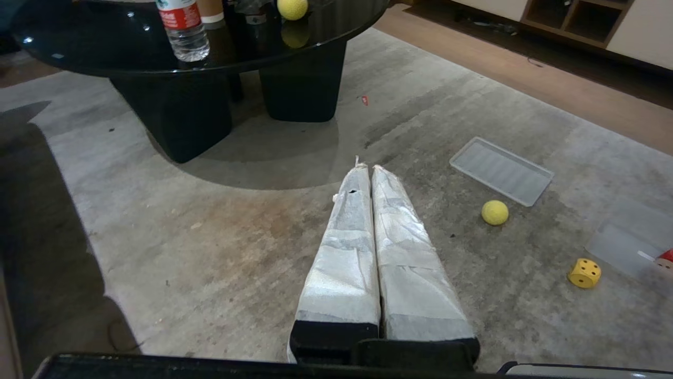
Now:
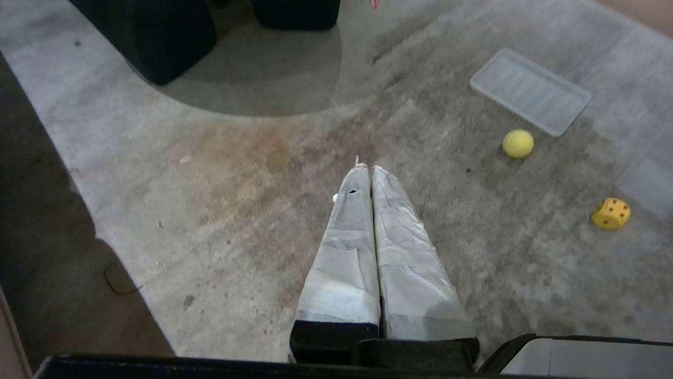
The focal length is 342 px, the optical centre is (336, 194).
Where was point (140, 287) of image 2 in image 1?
[141, 343]
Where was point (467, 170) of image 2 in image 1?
[451, 236]
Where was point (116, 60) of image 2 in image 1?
[143, 143]
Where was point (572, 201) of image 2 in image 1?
[549, 263]
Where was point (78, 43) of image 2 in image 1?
[112, 129]
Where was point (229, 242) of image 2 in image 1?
[232, 300]
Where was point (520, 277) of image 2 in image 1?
[508, 333]
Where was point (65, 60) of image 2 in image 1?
[99, 142]
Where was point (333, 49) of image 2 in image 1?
[331, 136]
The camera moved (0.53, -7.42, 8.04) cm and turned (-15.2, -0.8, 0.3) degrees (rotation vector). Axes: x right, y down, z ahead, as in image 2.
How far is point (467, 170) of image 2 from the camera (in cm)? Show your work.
Match in image 1: (451, 236)
Lens distortion: small
Without the rotation = (451, 236) rotated by (15.2, 0.8, -0.3) degrees = (457, 144)
Disparity in y = 144 − 170 = -26 px
Pixels from centre = 144 − 194 = -50 px
Depth = (focal length × move down − pixels from centre × move ahead) / disparity = (342 × (-7.42) − (-50) × 8.04) / (-26) = (-2537.64 − (-402)) / (-26) = -2135.64 / (-26) = 82.1 cm
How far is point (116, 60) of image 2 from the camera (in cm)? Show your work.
Match in image 1: (143, 143)
Lens distortion: small
Without the rotation = (143, 143) rotated by (15.2, 0.8, -0.3) degrees = (134, 46)
Disparity in x = 134 − 116 = 18 px
Pixels from centre = 134 − 336 = -202 px
Depth = (focal length × move right − pixels from centre × move ahead) / disparity = (342 × 0.53 − (-202) × 8.04) / 18 = (181.26 − (-1624.08)) / 18 = 1805.34 / 18 = 100.3 cm
